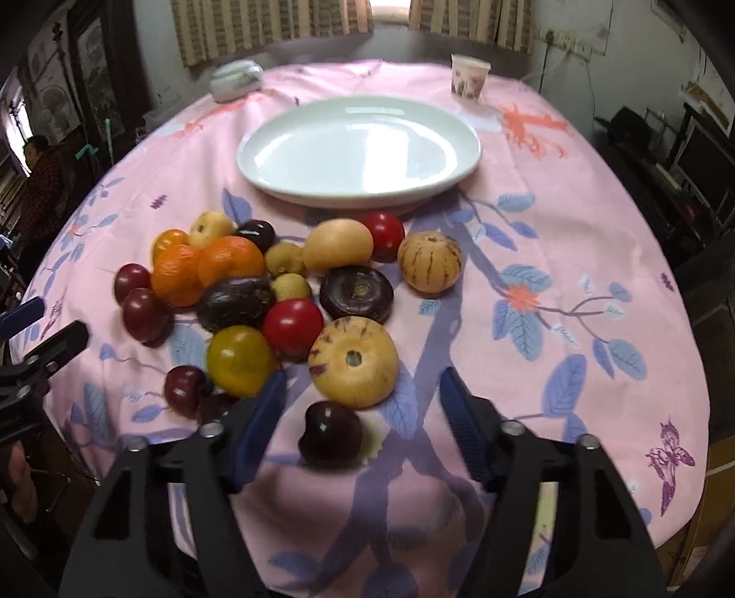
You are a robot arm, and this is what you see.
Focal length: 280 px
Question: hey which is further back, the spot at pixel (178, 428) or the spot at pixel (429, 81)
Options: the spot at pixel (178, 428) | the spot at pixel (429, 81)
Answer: the spot at pixel (429, 81)

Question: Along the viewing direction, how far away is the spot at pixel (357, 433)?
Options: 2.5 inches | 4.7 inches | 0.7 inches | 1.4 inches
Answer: 4.7 inches

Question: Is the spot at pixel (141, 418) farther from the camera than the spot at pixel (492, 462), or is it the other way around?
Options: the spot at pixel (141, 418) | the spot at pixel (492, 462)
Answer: the spot at pixel (141, 418)

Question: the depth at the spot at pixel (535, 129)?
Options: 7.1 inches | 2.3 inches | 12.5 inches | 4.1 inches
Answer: 12.5 inches

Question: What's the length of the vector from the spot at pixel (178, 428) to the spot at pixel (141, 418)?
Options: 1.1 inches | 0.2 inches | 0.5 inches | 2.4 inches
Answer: 1.1 inches

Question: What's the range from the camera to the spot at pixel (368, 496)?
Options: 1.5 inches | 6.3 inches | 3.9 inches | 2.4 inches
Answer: 3.9 inches

